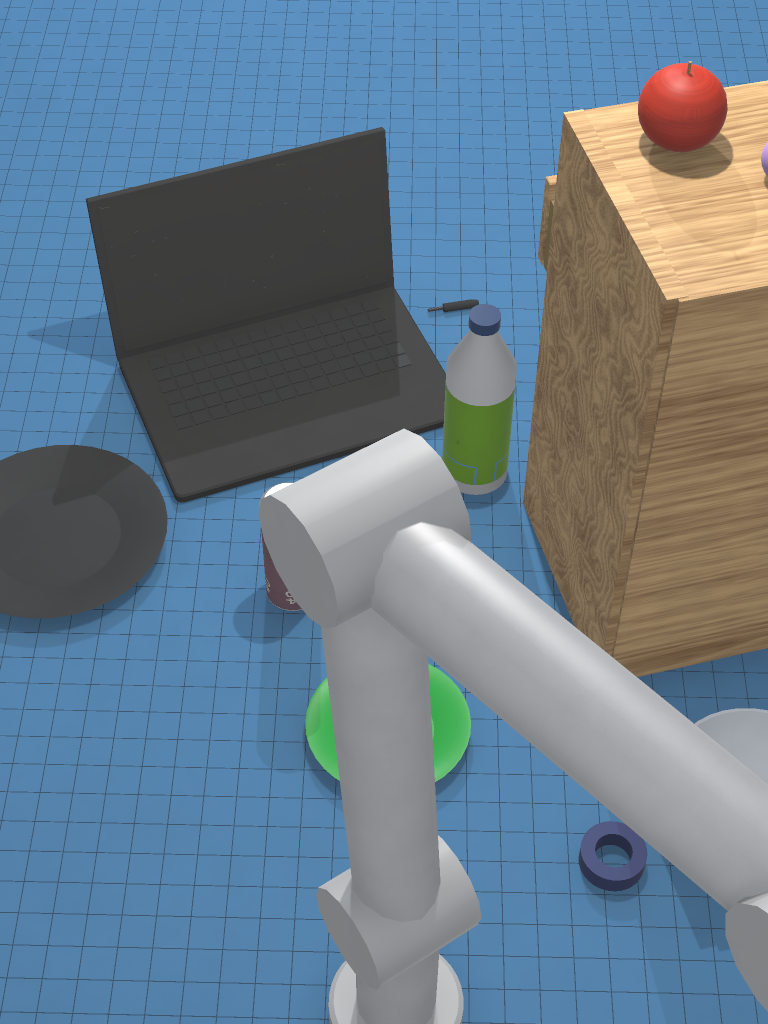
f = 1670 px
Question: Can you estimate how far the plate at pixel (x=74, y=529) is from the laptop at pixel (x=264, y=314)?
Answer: 0.3 m.

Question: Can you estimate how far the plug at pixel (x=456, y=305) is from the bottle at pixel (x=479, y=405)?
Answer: 0.3 m.

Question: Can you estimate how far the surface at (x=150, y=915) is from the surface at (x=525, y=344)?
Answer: 0.8 m.

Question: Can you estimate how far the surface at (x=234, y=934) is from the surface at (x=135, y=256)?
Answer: 0.7 m.

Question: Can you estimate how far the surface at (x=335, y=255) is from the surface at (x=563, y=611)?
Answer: 0.5 m.

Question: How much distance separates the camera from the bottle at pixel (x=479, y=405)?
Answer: 1.6 m.

